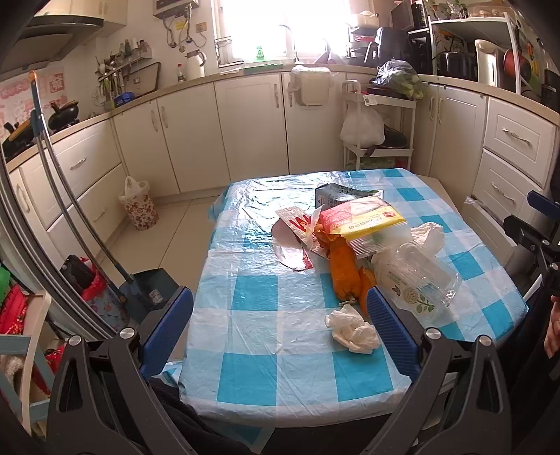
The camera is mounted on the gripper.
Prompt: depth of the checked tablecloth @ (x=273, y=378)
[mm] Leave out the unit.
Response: 170

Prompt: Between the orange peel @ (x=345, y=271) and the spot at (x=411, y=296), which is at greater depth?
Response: orange peel @ (x=345, y=271)

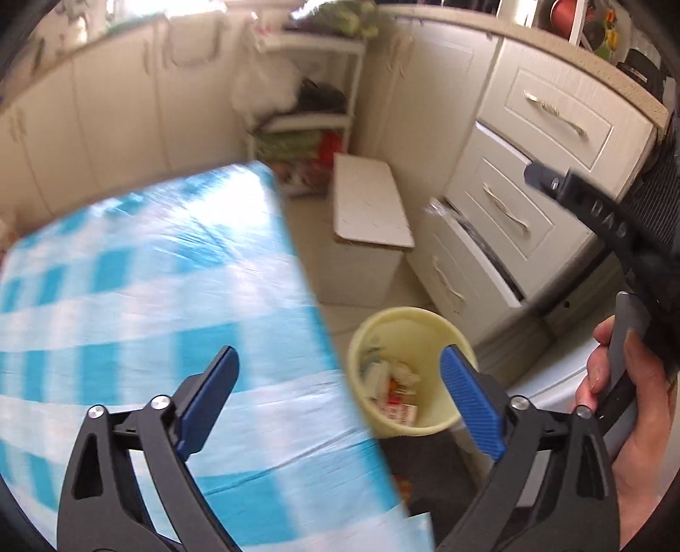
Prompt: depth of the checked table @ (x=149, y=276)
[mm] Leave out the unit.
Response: 202

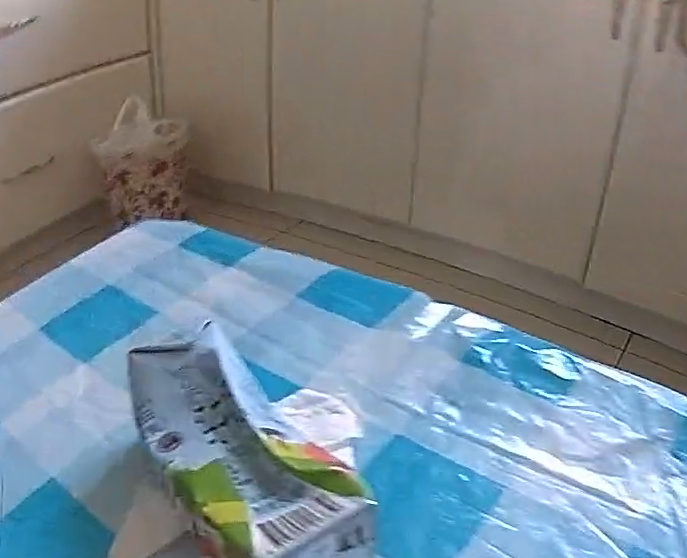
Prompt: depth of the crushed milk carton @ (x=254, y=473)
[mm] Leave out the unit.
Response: 196

